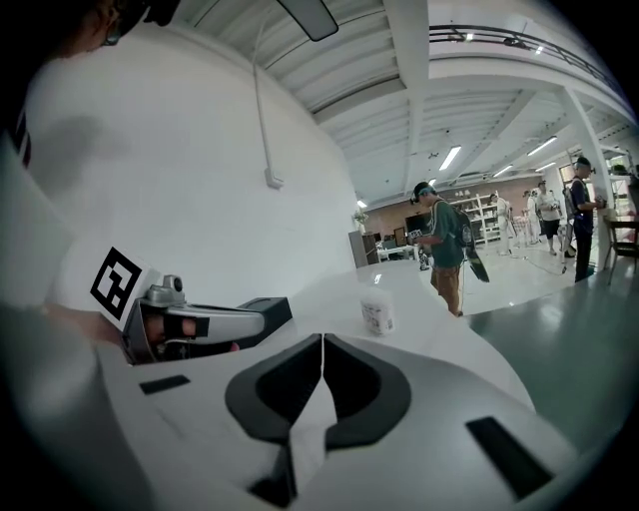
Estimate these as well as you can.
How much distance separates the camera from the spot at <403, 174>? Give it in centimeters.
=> 372.5 centimeters.
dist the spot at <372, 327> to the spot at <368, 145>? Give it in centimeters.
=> 313.0 centimeters.
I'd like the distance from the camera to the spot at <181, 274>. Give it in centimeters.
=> 31.6 centimeters.
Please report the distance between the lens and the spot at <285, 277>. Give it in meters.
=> 0.665 meters.
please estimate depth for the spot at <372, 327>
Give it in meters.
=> 0.283 meters.
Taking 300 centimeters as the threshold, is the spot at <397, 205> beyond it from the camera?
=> Yes.
